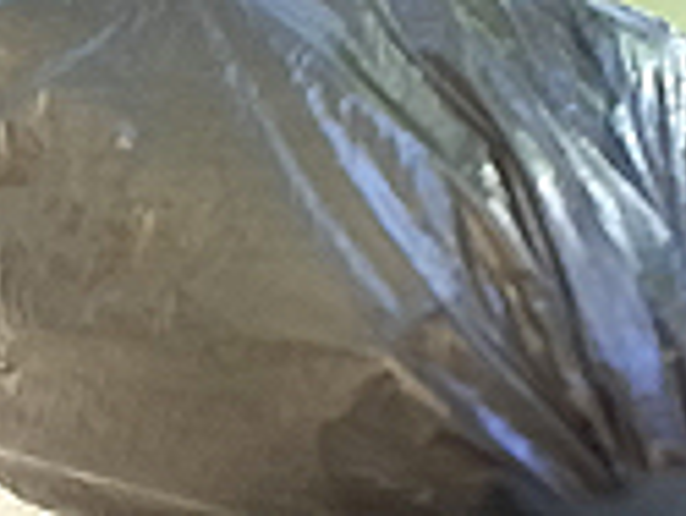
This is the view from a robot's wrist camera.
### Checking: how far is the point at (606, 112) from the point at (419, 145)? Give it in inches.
Approximately 2.1 in

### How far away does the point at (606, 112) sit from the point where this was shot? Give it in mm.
Approximately 133 mm

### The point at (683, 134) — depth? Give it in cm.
Approximately 13.7 cm

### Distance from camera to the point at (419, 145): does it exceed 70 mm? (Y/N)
Y

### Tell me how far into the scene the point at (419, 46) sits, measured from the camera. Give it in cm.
Approximately 13.3 cm

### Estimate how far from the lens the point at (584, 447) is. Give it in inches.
Approximately 4.7 in

